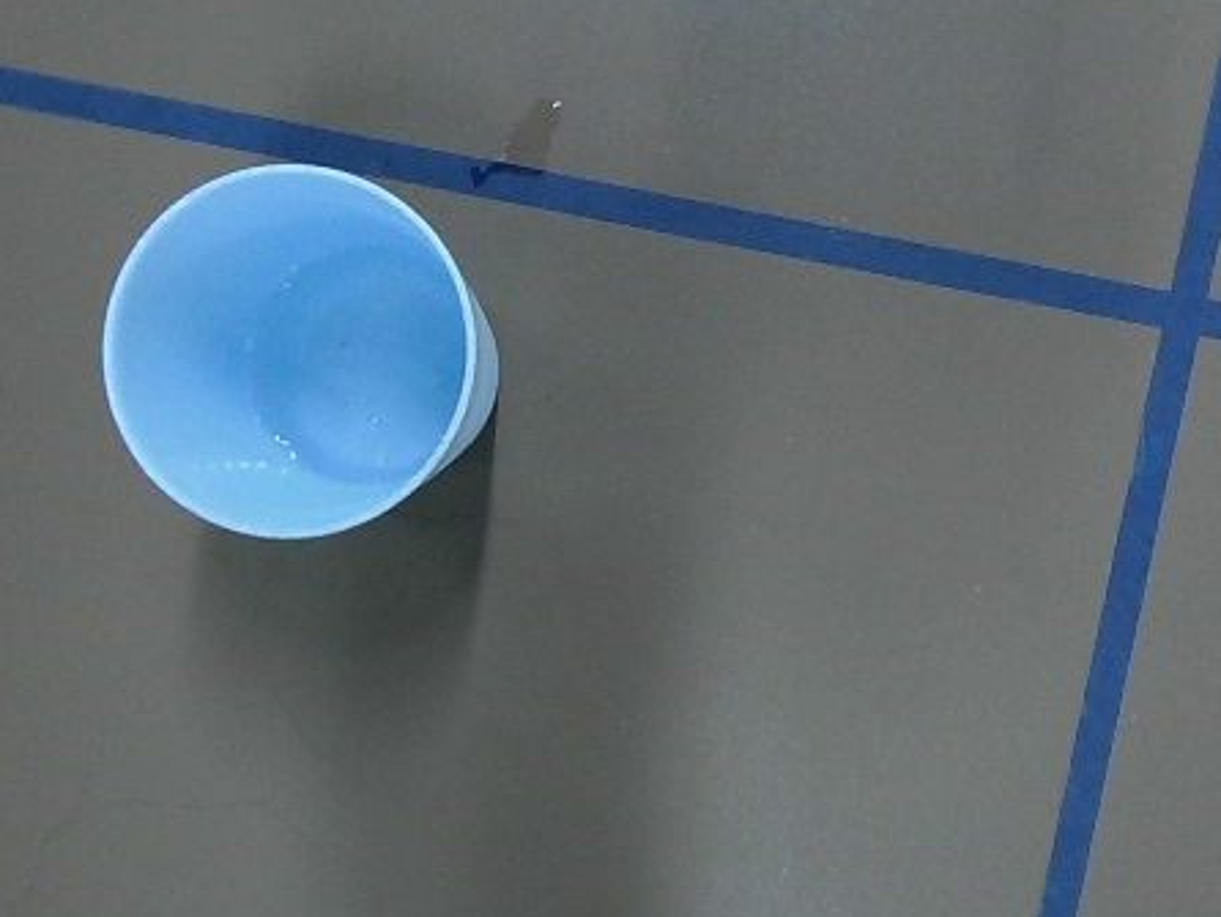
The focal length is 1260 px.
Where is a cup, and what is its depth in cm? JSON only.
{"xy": [302, 362], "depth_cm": 33.3}
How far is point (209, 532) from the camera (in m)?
0.343
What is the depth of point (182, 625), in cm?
34.4
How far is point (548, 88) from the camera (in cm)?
33.7
